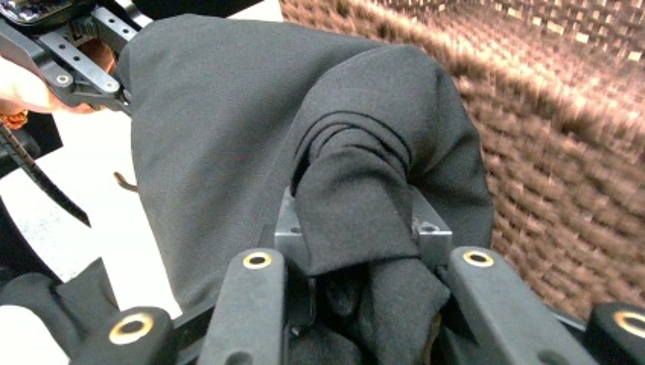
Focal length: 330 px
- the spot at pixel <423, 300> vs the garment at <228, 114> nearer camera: The spot at pixel <423, 300>.
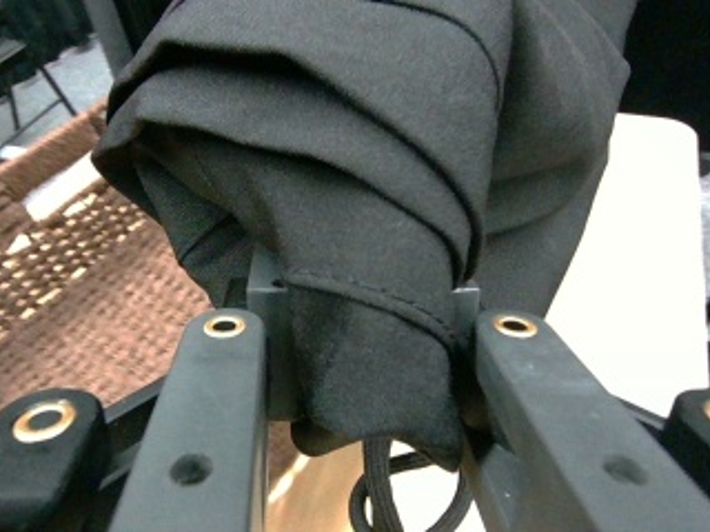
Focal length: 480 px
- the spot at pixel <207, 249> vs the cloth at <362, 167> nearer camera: The cloth at <362, 167>.
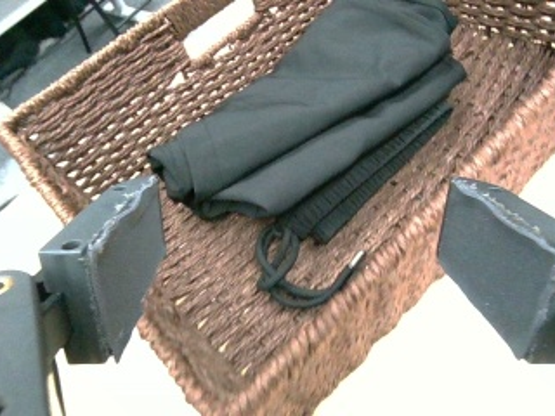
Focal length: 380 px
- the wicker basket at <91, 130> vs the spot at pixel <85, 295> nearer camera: The spot at pixel <85, 295>.
